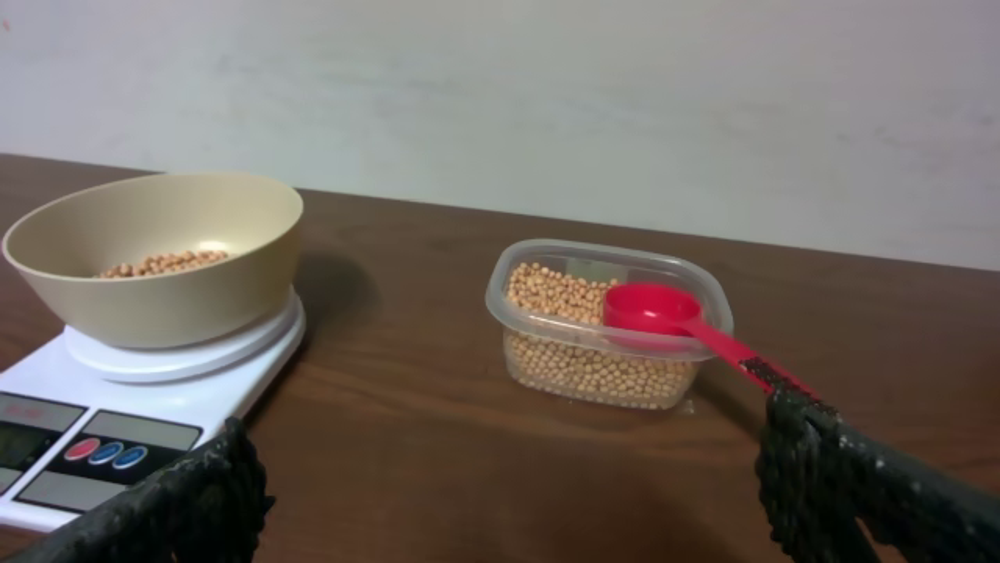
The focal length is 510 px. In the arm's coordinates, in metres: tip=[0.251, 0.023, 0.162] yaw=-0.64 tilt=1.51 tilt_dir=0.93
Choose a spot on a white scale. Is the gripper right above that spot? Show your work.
White scale: pixel (110, 408)
Going straight down, the gripper lands: below the picture
Gap right in the picture ~ -0.216 m
Gap up in the picture ~ 0.152 m
Picture right, in the arm's axes = (cos(yaw), sin(yaw)) = (cos(-0.64), sin(-0.64)) = (0.802, -0.597)
Picture up, in the arm's axes = (-sin(yaw), cos(yaw)) = (0.597, 0.802)
Move = gap right * picture right + gap up * picture up = -0.216 * (0.802, -0.597) + 0.152 * (0.597, 0.802) = (-0.082, 0.251) m
Goal = tip + move = (0.251, 0.023) + (-0.082, 0.251) = (0.169, 0.274) m
Distance to move = sqrt((-0.082)**2 + 0.251**2) = 0.264 m
Lined up (within 0.02 m)? 0.264 >= 0.02, so no
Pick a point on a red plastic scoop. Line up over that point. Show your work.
Red plastic scoop: pixel (647, 307)
Going straight down, the gripper lands: below the picture
Gap right in the picture ~ 0.109 m
Gap up in the picture ~ 0.229 m
Picture right, in the arm's axes = (cos(yaw), sin(yaw)) = (cos(-0.64), sin(-0.64)) = (0.802, -0.597)
Picture up, in the arm's axes = (-sin(yaw), cos(yaw)) = (0.597, 0.802)
Move = gap right * picture right + gap up * picture up = 0.109 * (0.802, -0.597) + 0.229 * (0.597, 0.802) = (0.224, 0.119) m
Goal = tip + move = (0.251, 0.023) + (0.224, 0.119) = (0.475, 0.142) m
Distance to move = sqrt(0.224**2 + 0.119**2) = 0.254 m
Lined up already (within 0.02 m)? 0.254 >= 0.02, so no
